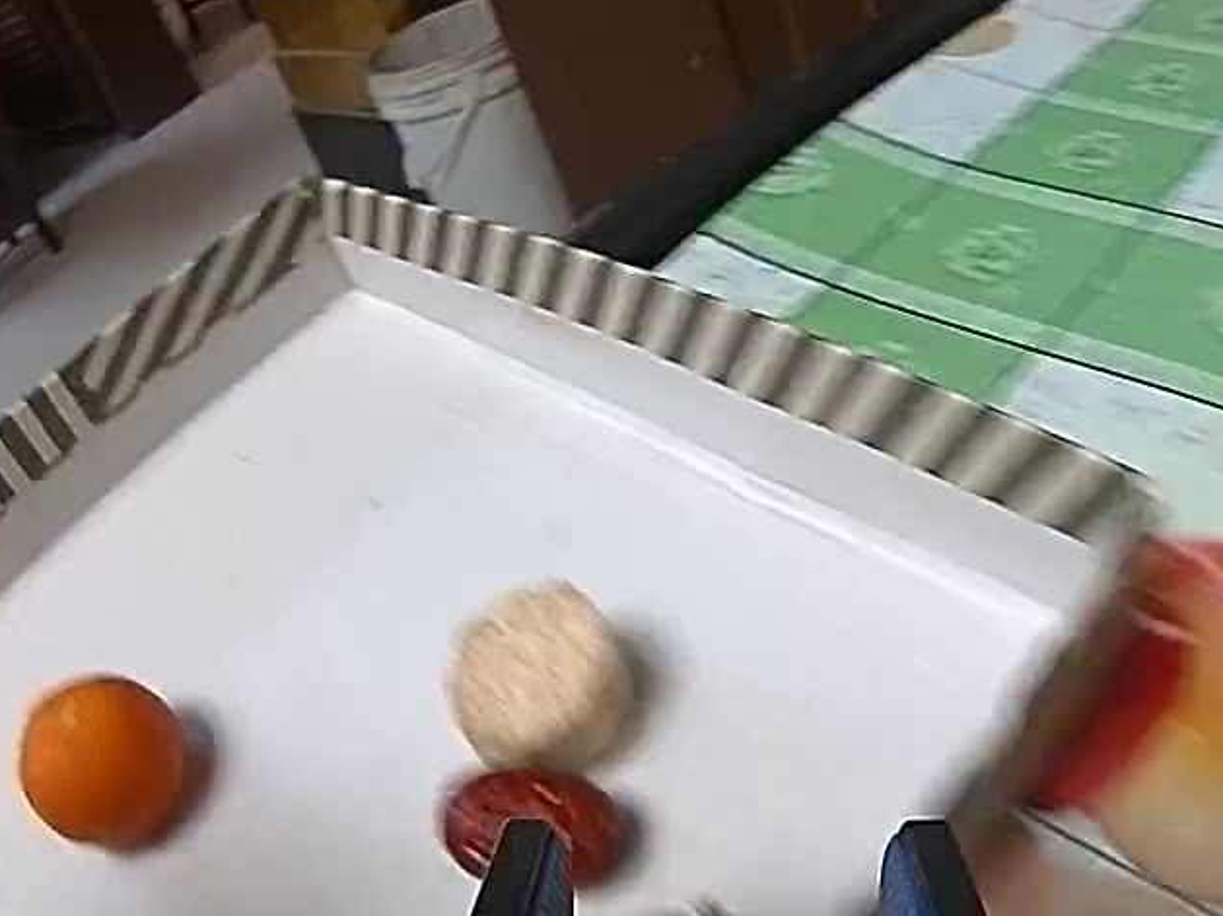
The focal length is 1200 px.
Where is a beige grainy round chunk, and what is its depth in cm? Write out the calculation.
Location: (539, 669)
Edge pixels: (497, 599), (582, 770)
Span in pixels = √((582 − 497)² + (770 − 599)²) = 191 px
True span ≈ 3.1 cm
Distance from the camera = focal length × true span / span in pixels = 1200 × 3.1 / 191 = 19.5 cm
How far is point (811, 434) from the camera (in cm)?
20.9
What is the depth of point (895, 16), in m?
0.37
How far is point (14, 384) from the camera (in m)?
2.18
